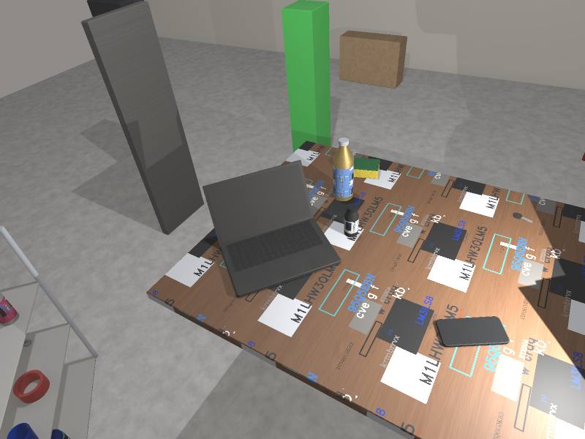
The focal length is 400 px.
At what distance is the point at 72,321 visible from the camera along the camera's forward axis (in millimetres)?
1618

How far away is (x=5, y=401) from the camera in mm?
1117

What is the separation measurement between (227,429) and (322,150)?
112.2 cm

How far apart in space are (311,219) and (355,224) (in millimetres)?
153

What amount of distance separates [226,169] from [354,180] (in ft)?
5.31

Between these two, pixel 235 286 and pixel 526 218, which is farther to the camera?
pixel 526 218

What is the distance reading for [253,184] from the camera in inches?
46.51

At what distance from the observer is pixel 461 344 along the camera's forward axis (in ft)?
2.96

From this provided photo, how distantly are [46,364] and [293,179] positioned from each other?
115.5cm

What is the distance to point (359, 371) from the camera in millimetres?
880

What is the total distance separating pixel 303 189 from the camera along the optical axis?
48.39 inches

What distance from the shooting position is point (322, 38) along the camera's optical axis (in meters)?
2.33

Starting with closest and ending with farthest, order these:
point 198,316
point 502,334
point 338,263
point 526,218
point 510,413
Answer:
point 510,413 → point 502,334 → point 198,316 → point 338,263 → point 526,218

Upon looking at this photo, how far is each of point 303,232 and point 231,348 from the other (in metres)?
0.83

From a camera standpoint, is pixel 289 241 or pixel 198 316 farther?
pixel 289 241

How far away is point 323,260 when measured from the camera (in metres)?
1.12

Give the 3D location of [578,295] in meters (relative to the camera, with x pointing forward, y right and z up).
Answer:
(0.987, 0.700, -0.186)

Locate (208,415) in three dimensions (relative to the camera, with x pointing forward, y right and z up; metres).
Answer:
(1.563, -0.325, -0.762)

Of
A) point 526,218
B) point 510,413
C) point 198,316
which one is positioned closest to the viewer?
point 510,413

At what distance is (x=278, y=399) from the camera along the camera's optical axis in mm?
1590

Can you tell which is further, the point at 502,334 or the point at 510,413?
the point at 502,334

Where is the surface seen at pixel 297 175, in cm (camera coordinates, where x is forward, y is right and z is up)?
(121.5, 1.7, 13.4)

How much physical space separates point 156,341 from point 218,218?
0.95m
